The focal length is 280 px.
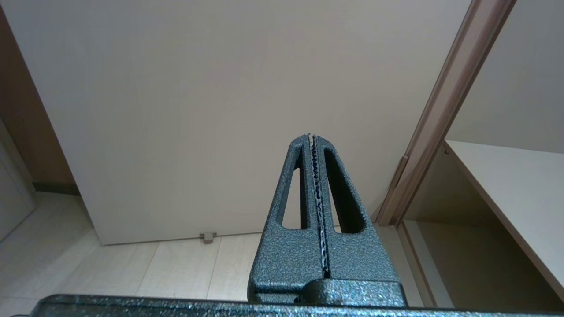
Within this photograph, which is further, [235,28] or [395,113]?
[395,113]

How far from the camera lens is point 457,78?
0.66 meters

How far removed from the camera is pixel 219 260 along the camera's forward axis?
856 millimetres

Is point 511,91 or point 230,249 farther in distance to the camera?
point 230,249

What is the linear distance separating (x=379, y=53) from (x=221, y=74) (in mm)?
345

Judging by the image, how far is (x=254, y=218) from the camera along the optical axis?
0.89 meters

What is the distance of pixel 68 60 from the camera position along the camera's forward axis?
52.5 centimetres

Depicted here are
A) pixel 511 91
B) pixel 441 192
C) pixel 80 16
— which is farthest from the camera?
pixel 441 192

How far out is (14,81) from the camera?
830mm

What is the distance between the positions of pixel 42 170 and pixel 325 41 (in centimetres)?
110.4

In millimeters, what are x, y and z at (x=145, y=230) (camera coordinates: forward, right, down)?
(851, -416, 212)

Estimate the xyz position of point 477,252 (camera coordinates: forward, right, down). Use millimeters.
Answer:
(817, 562, 271)

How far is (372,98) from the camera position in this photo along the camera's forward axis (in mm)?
686

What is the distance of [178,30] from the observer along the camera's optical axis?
20.65 inches

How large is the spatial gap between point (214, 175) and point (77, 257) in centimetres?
51.9

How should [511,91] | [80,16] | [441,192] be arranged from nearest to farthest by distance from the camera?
[80,16] < [511,91] < [441,192]

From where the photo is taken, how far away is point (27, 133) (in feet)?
3.03

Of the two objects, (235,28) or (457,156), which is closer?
(235,28)

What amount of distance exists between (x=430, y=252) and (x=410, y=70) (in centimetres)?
51.9

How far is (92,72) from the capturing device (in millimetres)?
546

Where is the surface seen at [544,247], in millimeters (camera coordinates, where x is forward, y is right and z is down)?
(489, 454, 152)

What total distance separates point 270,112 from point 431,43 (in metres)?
0.39

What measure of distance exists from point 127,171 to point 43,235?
496 millimetres
